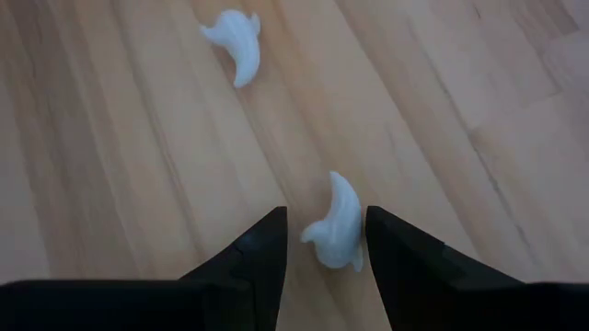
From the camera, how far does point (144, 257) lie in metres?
0.11

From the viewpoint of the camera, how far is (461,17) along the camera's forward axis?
13.1 centimetres

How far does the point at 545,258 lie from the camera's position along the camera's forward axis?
0.11 m

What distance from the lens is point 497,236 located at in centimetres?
11.3

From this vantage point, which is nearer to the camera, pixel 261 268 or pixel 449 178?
pixel 261 268

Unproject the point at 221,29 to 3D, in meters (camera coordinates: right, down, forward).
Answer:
(-0.030, -0.053, 0.115)

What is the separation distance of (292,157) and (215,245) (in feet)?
0.14

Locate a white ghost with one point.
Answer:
(338,225)

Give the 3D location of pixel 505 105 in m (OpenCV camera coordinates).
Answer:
(0.087, -0.026, 0.124)

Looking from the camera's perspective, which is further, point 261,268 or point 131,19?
point 131,19

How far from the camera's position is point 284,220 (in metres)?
0.09

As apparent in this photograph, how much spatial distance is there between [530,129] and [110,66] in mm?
175

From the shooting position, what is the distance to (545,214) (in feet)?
0.38

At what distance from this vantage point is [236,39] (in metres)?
0.11

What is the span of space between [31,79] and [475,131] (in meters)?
0.18

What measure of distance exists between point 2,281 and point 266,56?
0.418 ft

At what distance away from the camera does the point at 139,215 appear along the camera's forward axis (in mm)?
111
